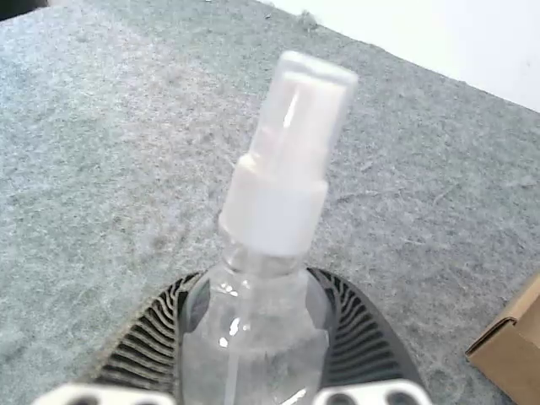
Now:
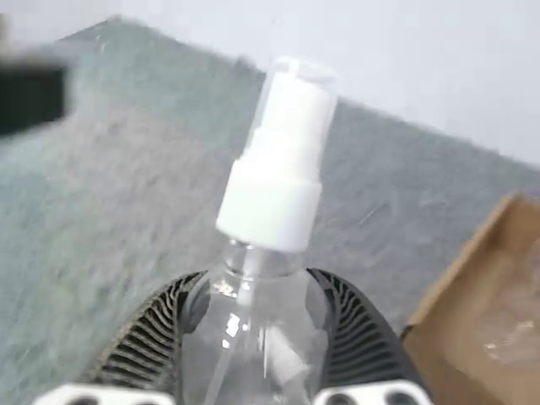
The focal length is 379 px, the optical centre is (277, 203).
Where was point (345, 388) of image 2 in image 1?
on the gripper
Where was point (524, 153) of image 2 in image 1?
out of view
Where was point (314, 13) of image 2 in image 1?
out of view
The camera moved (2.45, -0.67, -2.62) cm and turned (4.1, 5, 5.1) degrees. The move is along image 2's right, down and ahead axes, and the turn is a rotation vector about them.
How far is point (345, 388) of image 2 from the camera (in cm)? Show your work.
In image 1: it moves with the camera, so can't triangulate
Depth by eye ≈ 7.7 cm
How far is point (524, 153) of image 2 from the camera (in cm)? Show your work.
In image 1: out of view, so can't triangulate
Depth by eye ≈ 50.4 cm
